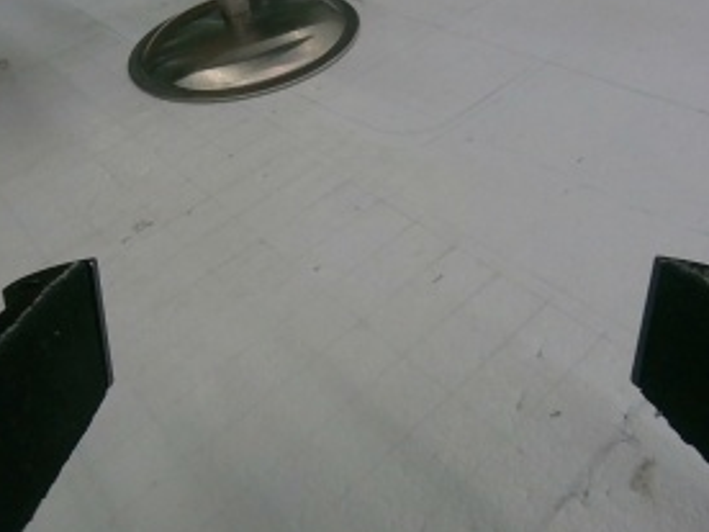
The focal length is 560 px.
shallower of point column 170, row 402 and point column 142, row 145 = Point column 170, row 402
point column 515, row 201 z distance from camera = 22.3 cm
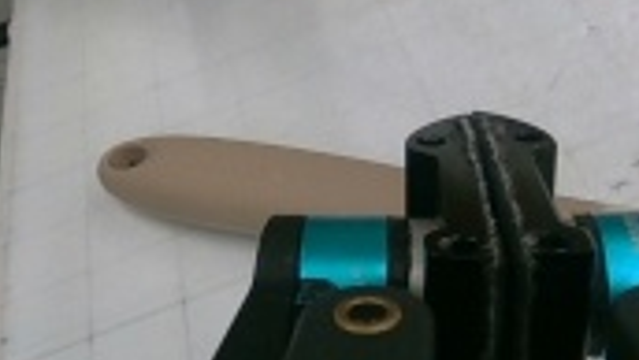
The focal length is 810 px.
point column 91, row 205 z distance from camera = 22.4 cm
